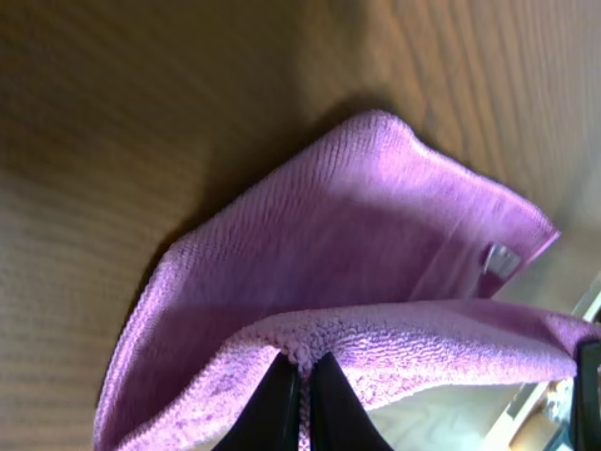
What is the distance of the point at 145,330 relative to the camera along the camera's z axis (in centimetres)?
13.3

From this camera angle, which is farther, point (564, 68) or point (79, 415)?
point (564, 68)

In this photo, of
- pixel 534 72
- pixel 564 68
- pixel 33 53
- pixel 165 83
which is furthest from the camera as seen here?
pixel 564 68

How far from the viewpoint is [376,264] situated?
0.664 ft

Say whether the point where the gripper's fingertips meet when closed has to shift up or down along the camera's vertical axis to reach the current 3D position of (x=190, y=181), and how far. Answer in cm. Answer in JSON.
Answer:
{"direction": "up", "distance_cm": 4.7}

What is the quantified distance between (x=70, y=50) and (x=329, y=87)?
0.264ft

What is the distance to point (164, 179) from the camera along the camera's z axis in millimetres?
116

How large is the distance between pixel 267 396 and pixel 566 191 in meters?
0.424

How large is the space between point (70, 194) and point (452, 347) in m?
0.141

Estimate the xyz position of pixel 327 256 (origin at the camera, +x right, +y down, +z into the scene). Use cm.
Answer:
(1.2, 1.3, 17.7)

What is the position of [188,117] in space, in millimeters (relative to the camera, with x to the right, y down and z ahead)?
(-31, -30, 112)

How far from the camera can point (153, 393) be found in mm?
144

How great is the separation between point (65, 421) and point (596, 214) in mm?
642

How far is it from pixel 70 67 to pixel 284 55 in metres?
0.059

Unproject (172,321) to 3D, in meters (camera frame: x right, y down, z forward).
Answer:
(-0.043, 0.032, 0.138)

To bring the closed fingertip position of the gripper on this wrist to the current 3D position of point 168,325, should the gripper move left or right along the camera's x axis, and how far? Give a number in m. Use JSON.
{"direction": "left", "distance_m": 0.044}

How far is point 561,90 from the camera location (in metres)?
0.272

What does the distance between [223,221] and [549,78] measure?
0.233 meters

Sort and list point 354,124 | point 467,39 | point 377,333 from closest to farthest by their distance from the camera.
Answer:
point 377,333
point 354,124
point 467,39

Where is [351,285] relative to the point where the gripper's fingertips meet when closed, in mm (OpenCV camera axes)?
(25, -5, 100)

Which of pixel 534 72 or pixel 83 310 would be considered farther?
pixel 534 72

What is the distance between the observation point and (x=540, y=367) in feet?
0.745

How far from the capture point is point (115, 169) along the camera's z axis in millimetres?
106

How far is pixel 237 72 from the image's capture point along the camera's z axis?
11.6 centimetres

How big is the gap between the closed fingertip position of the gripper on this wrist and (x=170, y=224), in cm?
5.9

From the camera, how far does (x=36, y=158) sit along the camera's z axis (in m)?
0.093

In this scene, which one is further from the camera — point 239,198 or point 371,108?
point 371,108
